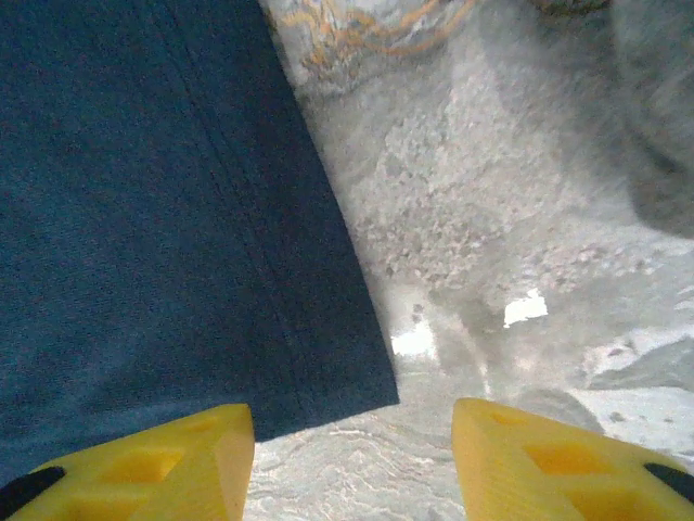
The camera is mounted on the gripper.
Which is closer to where the photo was taken from, pixel (670, 452) or pixel (27, 107)? Format: JSON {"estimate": "pixel (27, 107)"}
For this image, determine the depth of pixel (372, 365). Use centimetres. Format: JSON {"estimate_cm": 10.5}
What's the straight distance from pixel (373, 254) over to pixel (670, 452)? Use centimetres. Format: JSON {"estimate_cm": 9.7}
Which lies at the greater depth: pixel (108, 417) or pixel (378, 138)? Format: JSON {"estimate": "pixel (108, 417)"}
